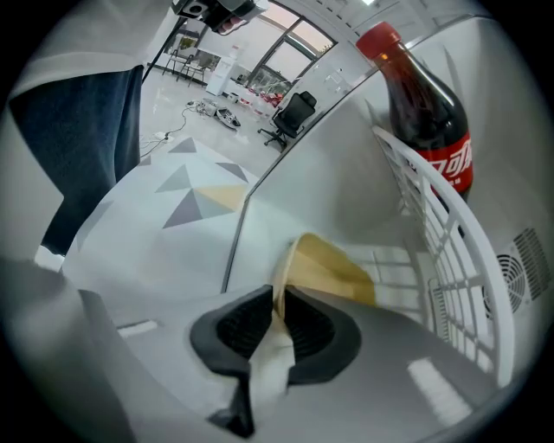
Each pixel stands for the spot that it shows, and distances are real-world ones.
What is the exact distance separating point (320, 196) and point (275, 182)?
0.06 metres

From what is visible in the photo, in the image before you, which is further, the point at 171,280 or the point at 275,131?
the point at 275,131

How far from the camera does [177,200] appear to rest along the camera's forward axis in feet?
0.53

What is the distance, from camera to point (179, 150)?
20.2 cm

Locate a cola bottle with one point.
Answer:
(429, 112)

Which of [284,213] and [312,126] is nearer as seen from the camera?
[312,126]

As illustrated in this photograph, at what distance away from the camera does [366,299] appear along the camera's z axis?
0.518 feet

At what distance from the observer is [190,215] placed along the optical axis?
16.4 centimetres

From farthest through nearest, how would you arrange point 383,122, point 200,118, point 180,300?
point 200,118 > point 180,300 > point 383,122

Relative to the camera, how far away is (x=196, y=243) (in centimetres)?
15.1

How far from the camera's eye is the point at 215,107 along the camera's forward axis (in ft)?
4.93

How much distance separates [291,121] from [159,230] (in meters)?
2.75

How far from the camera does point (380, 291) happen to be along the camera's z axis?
0.519 ft

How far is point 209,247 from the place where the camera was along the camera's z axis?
159 mm

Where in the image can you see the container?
(337,269)

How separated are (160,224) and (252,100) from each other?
3.27 meters

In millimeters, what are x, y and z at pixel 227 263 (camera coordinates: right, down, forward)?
(-68, 59, 164)

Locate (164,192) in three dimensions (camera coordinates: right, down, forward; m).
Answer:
(-0.163, -0.039, 0.152)

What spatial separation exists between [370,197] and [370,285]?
14.1cm
